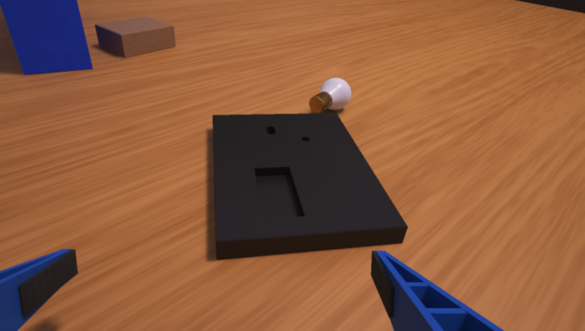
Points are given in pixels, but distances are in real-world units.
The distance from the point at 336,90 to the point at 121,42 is 20 centimeters.
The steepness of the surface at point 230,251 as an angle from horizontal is 90°.
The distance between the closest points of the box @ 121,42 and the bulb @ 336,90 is 17 centimeters.
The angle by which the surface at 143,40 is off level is 90°.
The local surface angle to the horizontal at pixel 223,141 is 0°.
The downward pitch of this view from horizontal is 34°.
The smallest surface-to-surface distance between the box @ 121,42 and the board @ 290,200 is 15 centimeters.
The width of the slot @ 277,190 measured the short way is 2 centimeters.
